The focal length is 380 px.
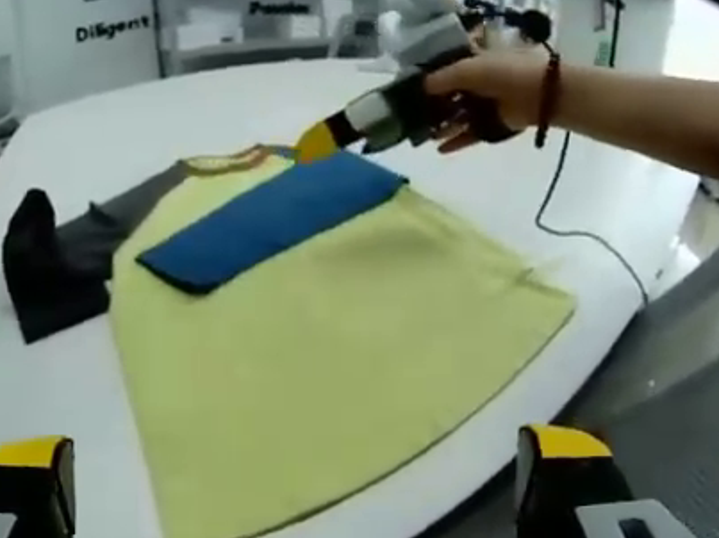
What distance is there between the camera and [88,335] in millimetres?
230

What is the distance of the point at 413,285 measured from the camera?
0.318 metres

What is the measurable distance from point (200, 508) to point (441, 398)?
0.529 feet

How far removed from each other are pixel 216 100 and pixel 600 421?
0.824 meters

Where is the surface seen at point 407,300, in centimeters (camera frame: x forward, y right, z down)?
(30.3, 3.9, 2.5)

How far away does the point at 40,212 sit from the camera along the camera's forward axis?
23.3 centimetres

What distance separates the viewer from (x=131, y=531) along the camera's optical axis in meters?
0.138

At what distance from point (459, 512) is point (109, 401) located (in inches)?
8.88

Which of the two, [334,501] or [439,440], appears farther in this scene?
[439,440]

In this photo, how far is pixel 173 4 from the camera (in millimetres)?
1483

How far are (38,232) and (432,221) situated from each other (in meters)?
0.382

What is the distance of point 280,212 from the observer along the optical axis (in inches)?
14.71

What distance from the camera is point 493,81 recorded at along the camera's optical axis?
0.844ft

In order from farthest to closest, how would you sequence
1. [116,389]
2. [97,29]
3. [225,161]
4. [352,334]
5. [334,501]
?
[97,29] → [225,161] → [352,334] → [116,389] → [334,501]

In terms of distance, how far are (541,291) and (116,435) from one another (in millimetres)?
362

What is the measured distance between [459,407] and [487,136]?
0.219m

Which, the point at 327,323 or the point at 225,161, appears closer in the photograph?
the point at 327,323

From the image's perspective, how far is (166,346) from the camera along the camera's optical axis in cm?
23.8

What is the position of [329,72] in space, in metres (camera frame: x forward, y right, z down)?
(1.005, -0.070, -0.576)

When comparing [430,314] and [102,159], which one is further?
[102,159]

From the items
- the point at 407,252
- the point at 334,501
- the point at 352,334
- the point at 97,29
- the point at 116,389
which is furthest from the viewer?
the point at 97,29

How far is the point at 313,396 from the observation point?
0.745 feet

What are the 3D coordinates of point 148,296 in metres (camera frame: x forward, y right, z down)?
(0.269, -0.167, 0.023)
